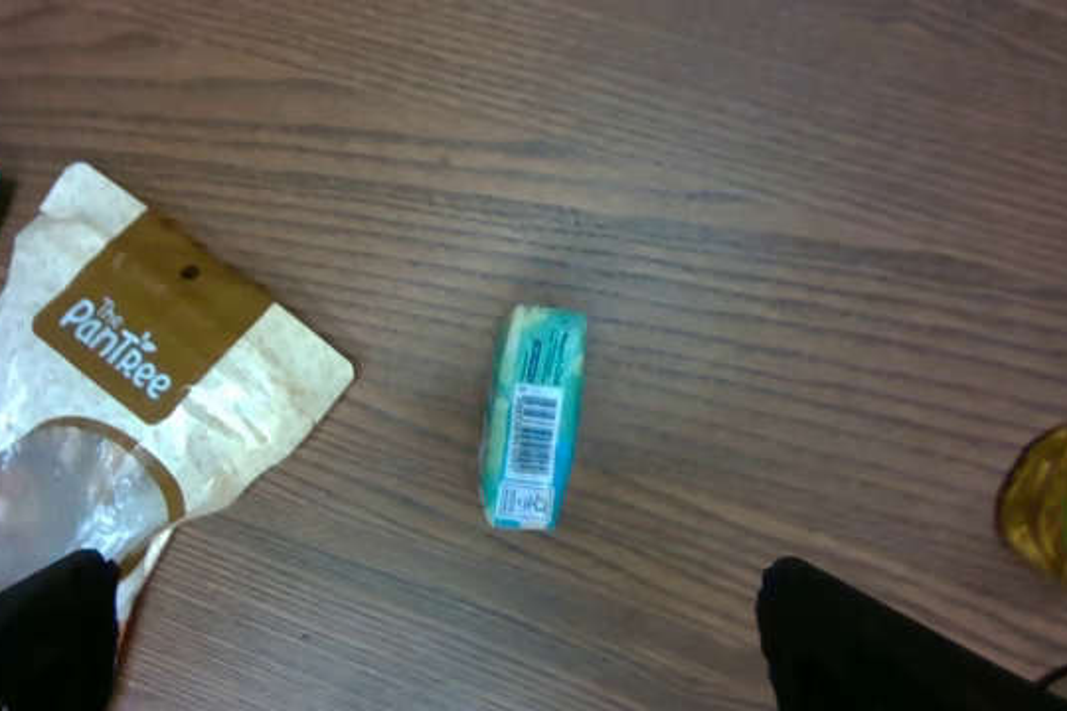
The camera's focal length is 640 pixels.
- Which side should I shove the snack bag at (147, 386) from, left or right, so it slides out of the frame across the closer side edge?
- Right.
- If the bottle at (1046, 492) is going to bump into the teal packet at (536, 362) by moving sideways, it has to move which way in the picture, left or right?
- Left.
- If this photo were flipped upside down, would the teal packet at (536, 362) appear above the bottle at (1046, 492)?
- No.
- To find the bottle at (1046, 492) in the image after spotting the teal packet at (536, 362), should I look left or right?
- Right.
